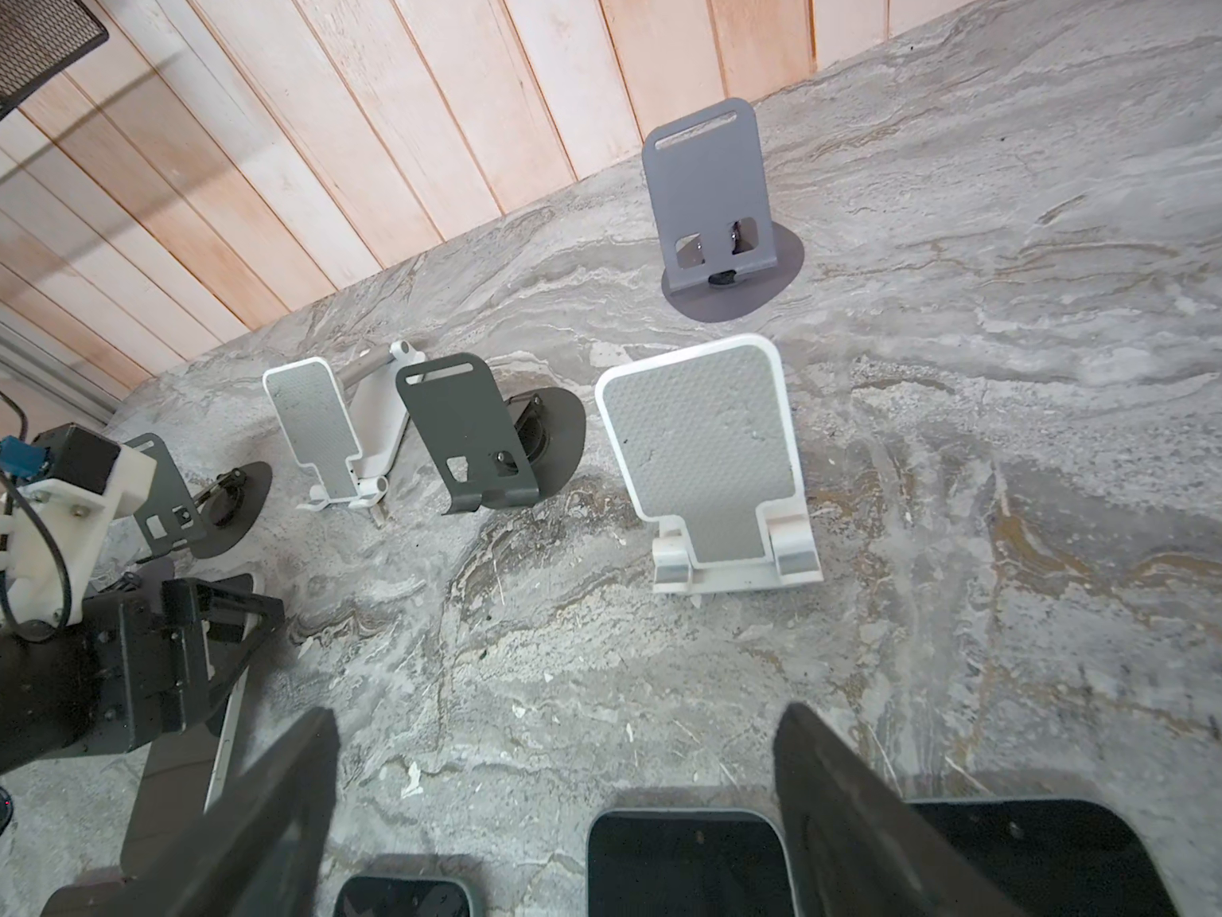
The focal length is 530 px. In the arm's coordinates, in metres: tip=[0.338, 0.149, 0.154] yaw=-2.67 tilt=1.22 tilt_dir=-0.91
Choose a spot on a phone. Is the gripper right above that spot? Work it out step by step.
Phone: at (667, 862)
Spot straight below the gripper: (720, 820)
Offset right in the image ≈ -0.020 m
Offset up in the image ≈ -0.011 m
Image right, in the arm's axes = (cos(yaw), sin(yaw)) = (cos(-2.67), sin(-2.67)) = (-0.891, -0.454)
Image up, in the arm's axes = (-sin(yaw), cos(yaw)) = (0.454, -0.891)
Move = offset right × image right + offset up × image up = -0.020 × (-0.891, -0.454) + (-0.011) × (0.454, -0.891) = (0.013, 0.019) m
Target = tip + move = (0.338, 0.149) + (0.013, 0.019) = (0.351, 0.168) m
Distance to move = √(0.013² + 0.019²) = 0.023 m
Lined up (within 0.02 m)? 0.023 ≥ 0.02, so no
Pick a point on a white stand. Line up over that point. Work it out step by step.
White stand: at (344, 431)
Spot straight below the gripper: (720, 820)
Offset right in the image ≈ -0.196 m
Offset up in the image ≈ 0.210 m
Image right, in the arm's axes = (cos(yaw), sin(yaw)) = (cos(-2.67), sin(-2.67)) = (-0.891, -0.454)
Image up, in the arm's axes = (-sin(yaw), cos(yaw)) = (0.454, -0.891)
Move = offset right × image right + offset up × image up = -0.196 × (-0.891, -0.454) + 0.210 × (0.454, -0.891) = (0.270, -0.098) m
Target = tip + move = (0.338, 0.149) + (0.270, -0.098) = (0.608, 0.051) m
Distance to move = √(0.270² + (-0.098)²) = 0.287 m
Lined up before the move (within 0.02 m)? 0.287 ≥ 0.02, so no
